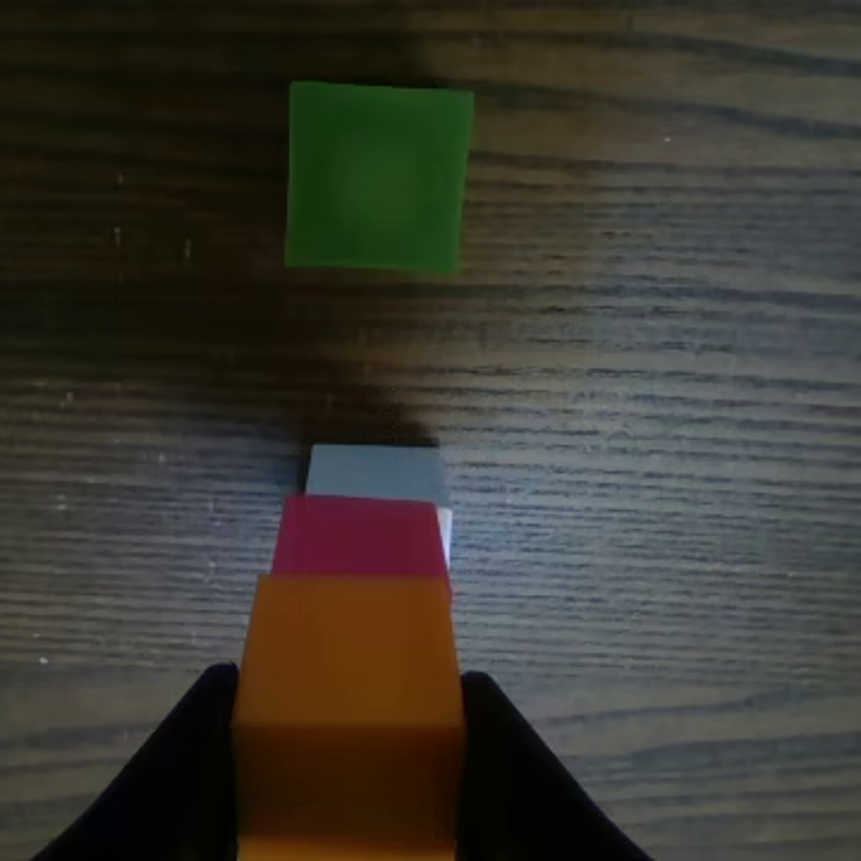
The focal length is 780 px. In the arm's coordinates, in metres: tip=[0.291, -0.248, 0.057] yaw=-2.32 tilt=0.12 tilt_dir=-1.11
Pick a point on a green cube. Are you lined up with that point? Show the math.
Green cube: pixel (379, 135)
Spot straight below the gripper: (339, 719)
Error right in the image ≈ 0.006 m
Error up in the image ≈ 0.068 m
Image right, in the arm's axes = (cos(yaw), sin(yaw)) = (cos(-2.32), sin(-2.32)) = (-0.681, -0.732)
Image up, in the arm's axes = (-sin(yaw), cos(yaw)) = (0.732, -0.681)
Move = error right × image right + error up × image up = 0.006 × (-0.681, -0.732) + 0.068 × (0.732, -0.681) = (0.046, -0.051) m
Target = tip + move = (0.291, -0.248) + (0.046, -0.051) = (0.337, -0.299) m
Length of the move = √(0.046² + (-0.051)²) = 0.069 m
Lined up (within 0.02 m)? 0.069 ≥ 0.02, so no
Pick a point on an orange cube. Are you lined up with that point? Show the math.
Orange cube: pixel (350, 713)
Spot straight below the gripper: (339, 719)
Error right in the image ≈ 0.001 m
Error up in the image ≈ 0.011 m
Image right, in the arm's axes = (cos(yaw), sin(yaw)) = (cos(-2.32), sin(-2.32)) = (-0.681, -0.732)
Image up, in the arm's axes = (-sin(yaw), cos(yaw)) = (0.732, -0.681)
Move = error right × image right + error up × image up = 0.001 × (-0.681, -0.732) + 0.011 × (0.732, -0.681) = (0.007, -0.008) m
Target = tip + move = (0.291, -0.248) + (0.007, -0.008) = (0.298, -0.256) m
Length of the move = √(0.007² + (-0.008)²) = 0.011 m
Lined up (within 0.02 m)? 0.011 < 0.02, so yes
